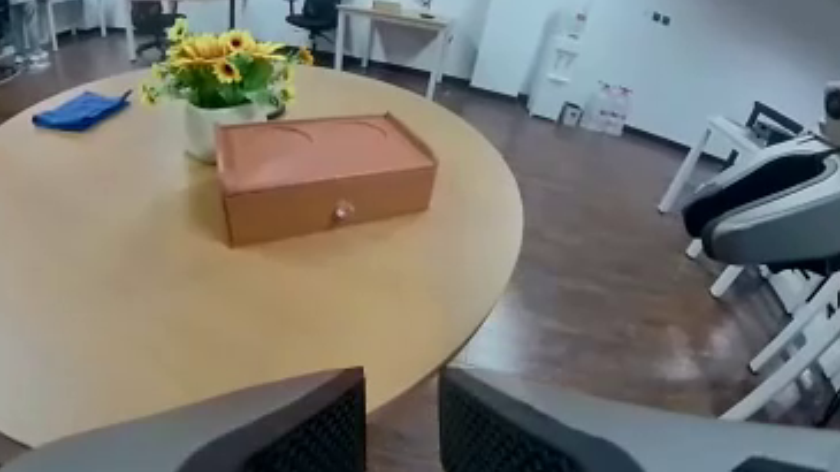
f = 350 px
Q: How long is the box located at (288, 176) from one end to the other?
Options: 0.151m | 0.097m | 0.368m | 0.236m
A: 0.236m
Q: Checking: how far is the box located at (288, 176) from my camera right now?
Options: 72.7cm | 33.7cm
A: 33.7cm
